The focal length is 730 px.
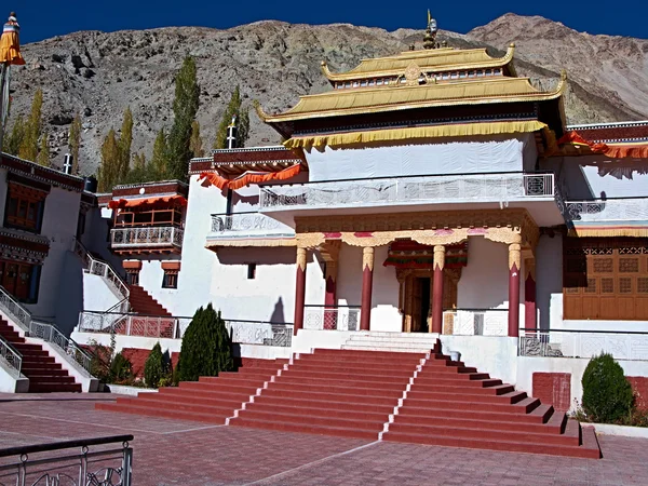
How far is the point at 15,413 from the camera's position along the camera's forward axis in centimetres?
1641

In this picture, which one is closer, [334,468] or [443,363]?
[334,468]

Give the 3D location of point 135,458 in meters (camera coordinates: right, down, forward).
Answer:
(-2.87, 3.28, 11.12)

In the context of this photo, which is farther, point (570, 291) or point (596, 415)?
point (570, 291)

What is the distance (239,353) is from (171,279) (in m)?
9.46

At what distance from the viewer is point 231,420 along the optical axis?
54.8 feet

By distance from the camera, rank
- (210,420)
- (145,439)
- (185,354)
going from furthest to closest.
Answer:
(185,354) > (210,420) > (145,439)

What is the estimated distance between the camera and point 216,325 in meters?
22.2

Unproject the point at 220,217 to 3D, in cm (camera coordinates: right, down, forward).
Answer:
(-390, -96, 2762)

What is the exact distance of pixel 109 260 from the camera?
3300 centimetres

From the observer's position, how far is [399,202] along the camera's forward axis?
67.7 ft

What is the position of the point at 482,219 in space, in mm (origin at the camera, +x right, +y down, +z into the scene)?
(4462, -655, 20609)

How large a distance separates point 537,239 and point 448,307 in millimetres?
3467

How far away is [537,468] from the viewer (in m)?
12.0

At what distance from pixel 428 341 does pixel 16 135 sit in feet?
163

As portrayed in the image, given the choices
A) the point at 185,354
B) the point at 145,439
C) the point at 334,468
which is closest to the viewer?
the point at 334,468

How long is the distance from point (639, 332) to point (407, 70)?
35.9 ft

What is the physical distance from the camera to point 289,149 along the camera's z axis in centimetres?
2547

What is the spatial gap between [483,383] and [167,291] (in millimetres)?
17130

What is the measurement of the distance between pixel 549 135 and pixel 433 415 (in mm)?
10293

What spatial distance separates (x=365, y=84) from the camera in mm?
25469

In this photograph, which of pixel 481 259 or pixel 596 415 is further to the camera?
pixel 481 259

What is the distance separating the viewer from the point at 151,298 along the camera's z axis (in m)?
30.8
